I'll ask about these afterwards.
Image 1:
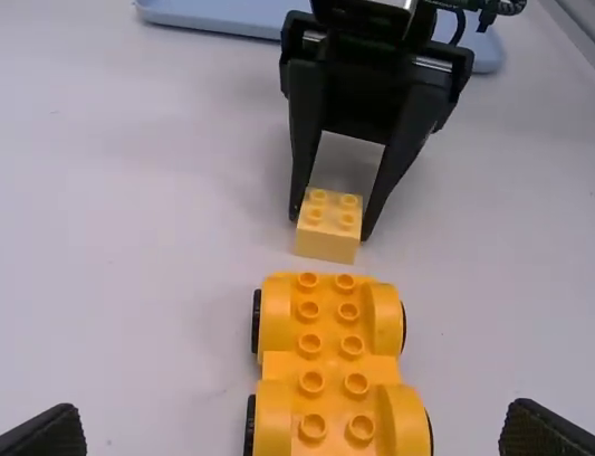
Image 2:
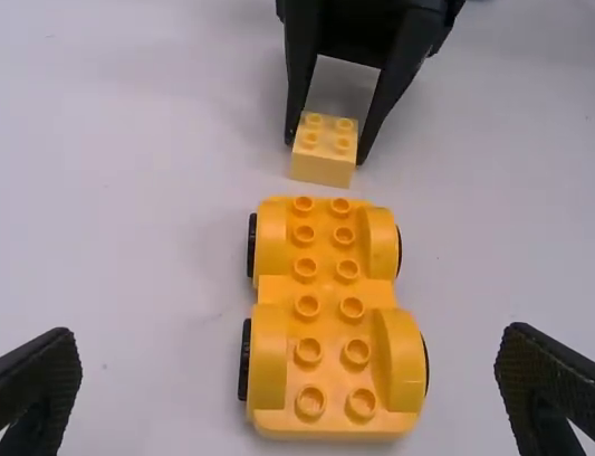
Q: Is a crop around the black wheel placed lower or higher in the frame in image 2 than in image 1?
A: higher
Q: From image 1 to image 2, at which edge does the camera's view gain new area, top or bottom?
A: bottom
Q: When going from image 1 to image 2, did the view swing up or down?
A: down
